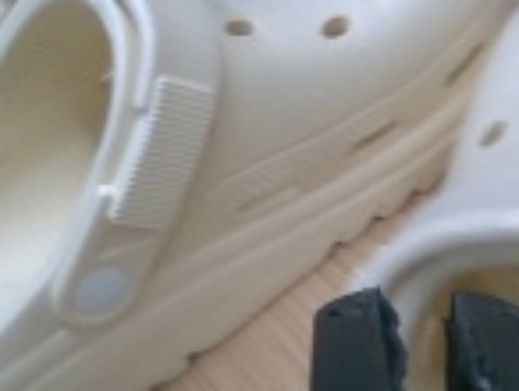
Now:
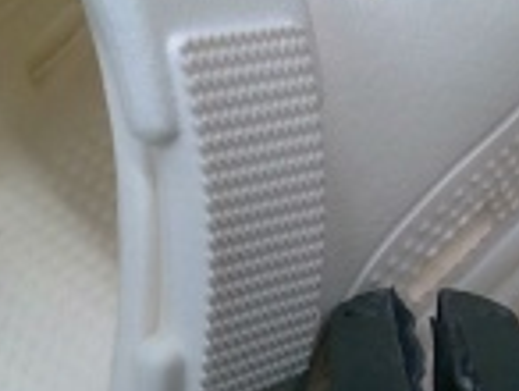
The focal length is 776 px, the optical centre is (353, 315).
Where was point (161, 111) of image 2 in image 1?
moved
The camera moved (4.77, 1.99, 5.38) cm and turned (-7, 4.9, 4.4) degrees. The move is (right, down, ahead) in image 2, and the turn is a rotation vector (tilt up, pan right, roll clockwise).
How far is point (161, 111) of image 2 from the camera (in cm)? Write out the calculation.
In image 1: it moved, so can't triangulate
Estimated depth: about 7.4 cm
